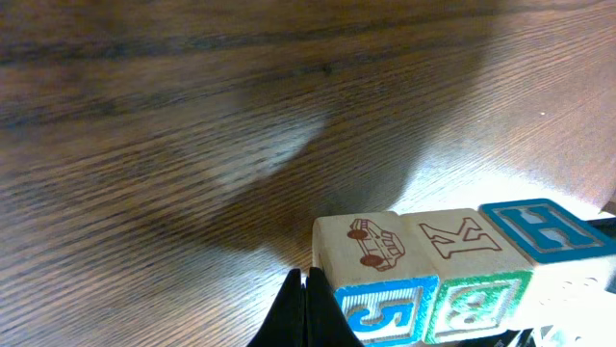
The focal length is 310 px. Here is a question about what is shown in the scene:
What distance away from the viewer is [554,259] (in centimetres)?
8.8

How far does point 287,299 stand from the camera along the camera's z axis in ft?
0.243

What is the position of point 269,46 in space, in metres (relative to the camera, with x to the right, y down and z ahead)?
(-0.010, -0.030, 0.074)

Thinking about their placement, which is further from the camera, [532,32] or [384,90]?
[532,32]

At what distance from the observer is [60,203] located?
0.199 ft

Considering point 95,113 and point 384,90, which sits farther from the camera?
point 384,90

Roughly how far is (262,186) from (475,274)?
62mm

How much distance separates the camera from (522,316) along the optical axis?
95mm

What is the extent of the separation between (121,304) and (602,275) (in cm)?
13.7

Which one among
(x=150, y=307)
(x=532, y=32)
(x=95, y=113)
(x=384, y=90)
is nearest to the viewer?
(x=95, y=113)

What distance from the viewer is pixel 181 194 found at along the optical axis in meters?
0.075

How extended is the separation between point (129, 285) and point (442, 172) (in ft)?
0.432

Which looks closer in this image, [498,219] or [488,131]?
[498,219]

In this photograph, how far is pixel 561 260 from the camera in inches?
3.47

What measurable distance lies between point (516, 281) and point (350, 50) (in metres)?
0.080

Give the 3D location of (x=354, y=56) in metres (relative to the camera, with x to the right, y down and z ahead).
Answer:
(0.013, -0.034, 0.090)

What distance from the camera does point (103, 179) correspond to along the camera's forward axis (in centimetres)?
6.4

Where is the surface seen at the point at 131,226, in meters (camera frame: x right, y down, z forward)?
(-0.040, 0.012, 0.070)

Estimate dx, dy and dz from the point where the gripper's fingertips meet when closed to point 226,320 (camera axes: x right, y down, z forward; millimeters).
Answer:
(-26, 13, 5)

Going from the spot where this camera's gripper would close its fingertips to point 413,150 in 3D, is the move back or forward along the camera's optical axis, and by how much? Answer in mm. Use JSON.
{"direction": "forward", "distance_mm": 31}

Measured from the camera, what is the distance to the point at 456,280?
8.2cm

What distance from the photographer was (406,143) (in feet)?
0.399

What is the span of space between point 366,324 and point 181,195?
0.059 metres

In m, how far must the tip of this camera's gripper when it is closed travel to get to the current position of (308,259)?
0.018

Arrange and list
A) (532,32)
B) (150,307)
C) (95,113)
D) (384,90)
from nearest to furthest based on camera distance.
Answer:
1. (95,113)
2. (150,307)
3. (384,90)
4. (532,32)

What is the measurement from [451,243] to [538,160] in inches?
7.44

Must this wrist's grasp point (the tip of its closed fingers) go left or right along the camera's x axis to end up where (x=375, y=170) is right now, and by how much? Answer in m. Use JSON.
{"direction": "right", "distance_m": 0.026}
